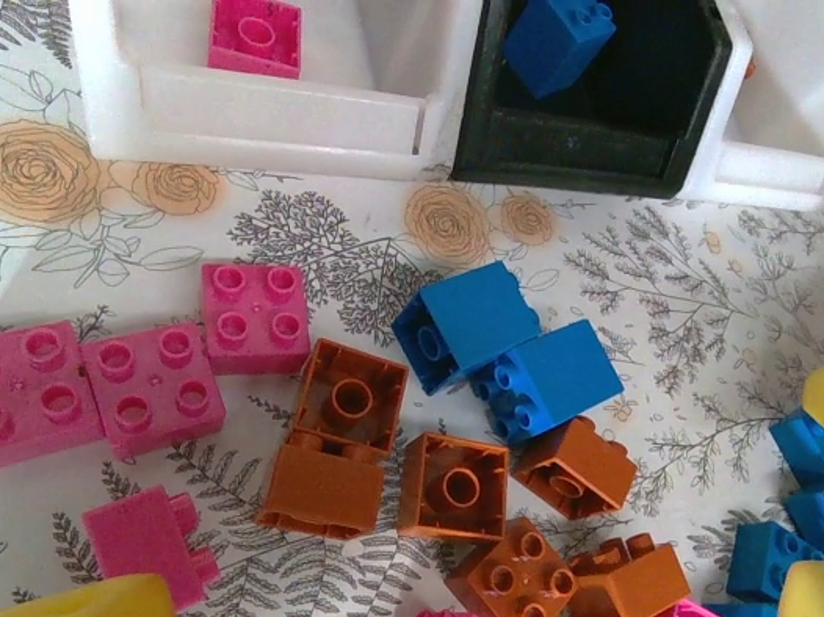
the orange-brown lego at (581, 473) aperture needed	3.8cm
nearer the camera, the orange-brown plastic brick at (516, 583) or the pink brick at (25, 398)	The pink brick
